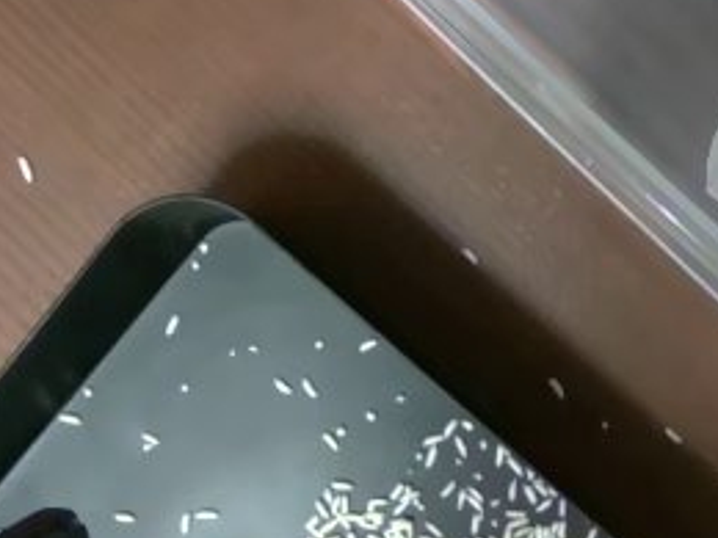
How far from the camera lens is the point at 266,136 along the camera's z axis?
26.9 cm

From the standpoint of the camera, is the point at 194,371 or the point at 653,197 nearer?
the point at 653,197

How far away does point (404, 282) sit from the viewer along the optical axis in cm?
26.7

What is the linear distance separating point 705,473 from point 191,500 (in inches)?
6.11

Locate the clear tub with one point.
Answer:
[550,15]

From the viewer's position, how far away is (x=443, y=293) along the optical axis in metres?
0.265

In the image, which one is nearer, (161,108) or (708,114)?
(708,114)

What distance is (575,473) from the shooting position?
0.865 ft

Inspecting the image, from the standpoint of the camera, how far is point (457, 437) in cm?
26.7

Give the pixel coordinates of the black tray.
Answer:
(111, 426)

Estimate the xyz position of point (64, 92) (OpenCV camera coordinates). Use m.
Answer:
(-0.087, -0.053, 0.280)

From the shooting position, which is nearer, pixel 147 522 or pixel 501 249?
pixel 501 249

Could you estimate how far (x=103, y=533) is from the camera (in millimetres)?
292

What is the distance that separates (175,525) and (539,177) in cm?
15.4

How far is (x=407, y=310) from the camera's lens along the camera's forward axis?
26.8 centimetres

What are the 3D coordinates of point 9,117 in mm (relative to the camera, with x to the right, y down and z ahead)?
(-104, -46, 284)

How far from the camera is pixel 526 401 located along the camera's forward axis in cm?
26.4

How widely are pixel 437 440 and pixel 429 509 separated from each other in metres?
0.021

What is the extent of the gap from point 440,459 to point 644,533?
0.065m
